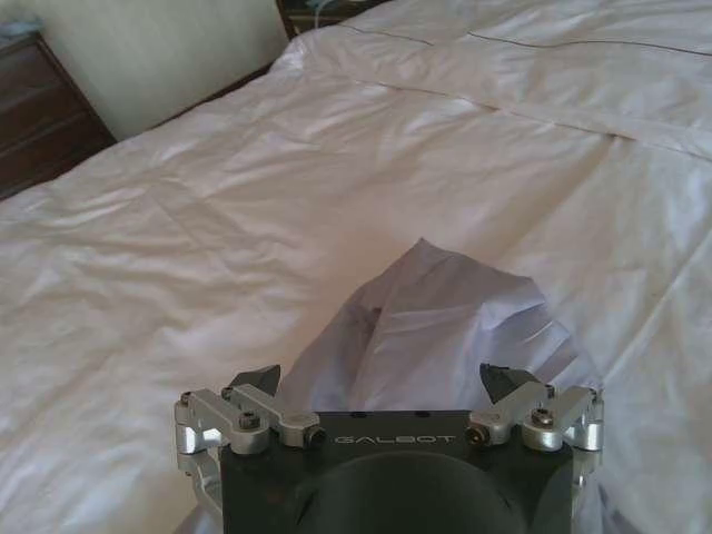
1. Which sits in front relative to the camera, point (x=431, y=50) or point (x=505, y=100)?
point (x=505, y=100)
2. What's the camera depth reading for point (x=200, y=60)? In cm, please.
about 318.0 cm
3. Does point (x=91, y=198) lie beyond 300 cm of the camera?
no
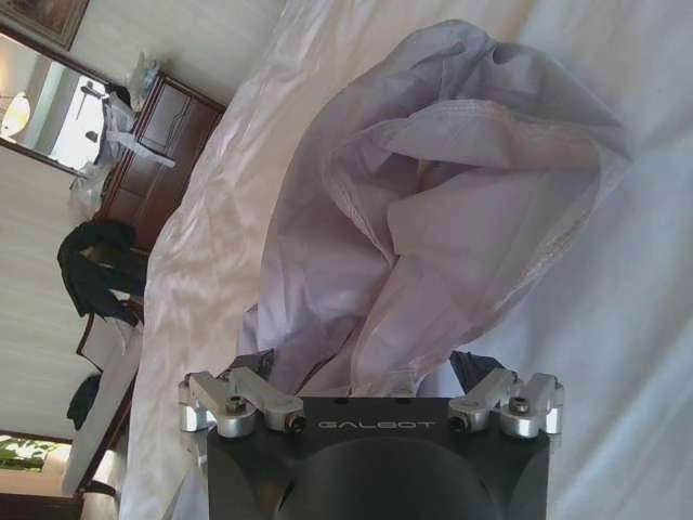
4. Which sits in front relative to the camera, point (x=155, y=51) or point (x=569, y=207)?
point (x=569, y=207)
5. What's the camera depth reading for point (x=86, y=191)? In cm, please.
about 269.9 cm
6. Does point (x=654, y=414) lie beyond 33 cm of the camera?
no
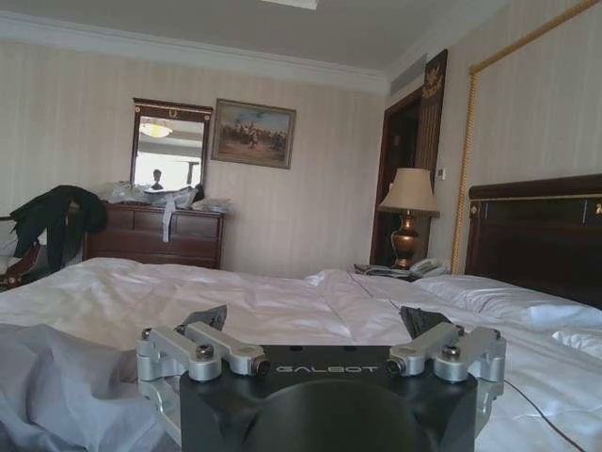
7. Which sits in front relative to the camera, point (x=575, y=307) or the clothes seen at (x=67, y=390)?
the clothes seen at (x=67, y=390)
8. What's the camera depth reading for point (x=166, y=251)? In cm, please.
about 323.2 cm
9. Does point (x=505, y=29) lie beyond 420 cm of the camera?
no
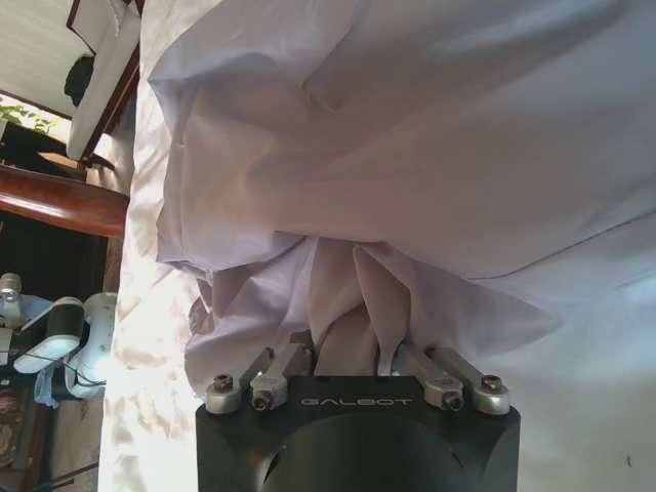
10. Which sits in front relative to the camera, point (x=123, y=63) or point (x=43, y=185)?
point (x=43, y=185)
11. What's the camera depth reading for point (x=50, y=185)? In cm, please.
about 72.7 cm
